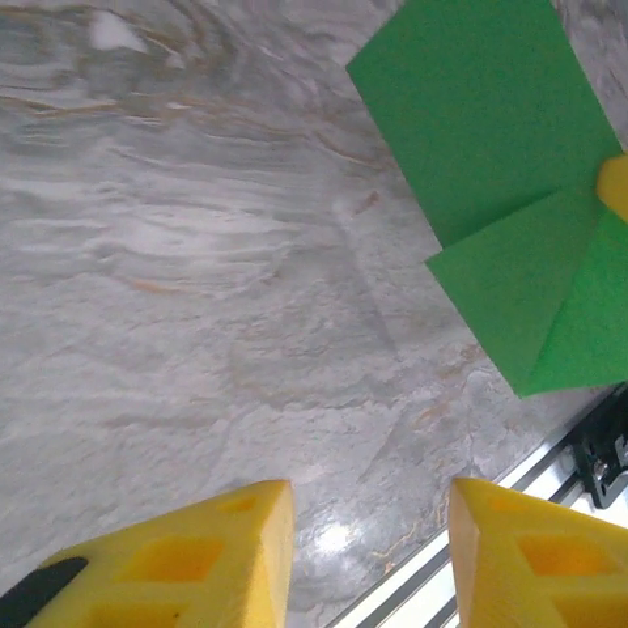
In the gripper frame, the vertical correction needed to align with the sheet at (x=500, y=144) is 4.3 centimeters up.
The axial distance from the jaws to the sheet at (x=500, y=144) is 16.1 centimeters.
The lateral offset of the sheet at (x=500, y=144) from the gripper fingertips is 5.6 centimeters to the right.
